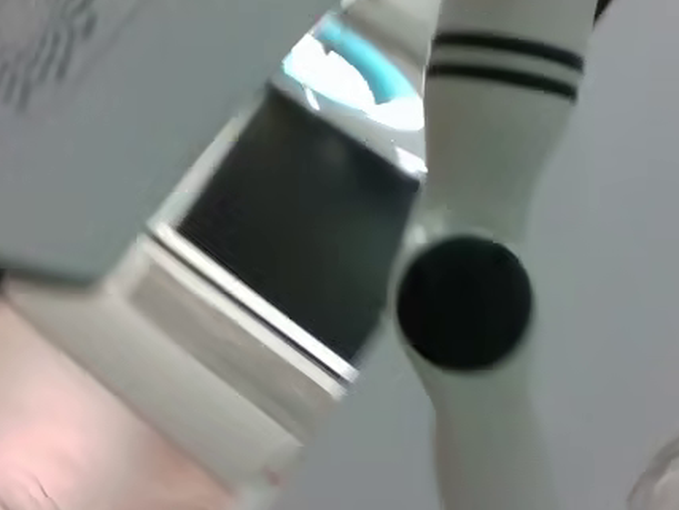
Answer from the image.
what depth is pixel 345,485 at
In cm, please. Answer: That's 78 cm.
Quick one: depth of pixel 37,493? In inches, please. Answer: Roughly 107 in.
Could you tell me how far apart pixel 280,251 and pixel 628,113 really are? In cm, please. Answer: Looks like 457 cm.
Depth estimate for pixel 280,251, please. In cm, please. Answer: Pixel 280,251 sits about 529 cm away.
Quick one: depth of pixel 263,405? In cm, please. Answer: About 480 cm.
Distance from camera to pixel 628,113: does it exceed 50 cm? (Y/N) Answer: Y
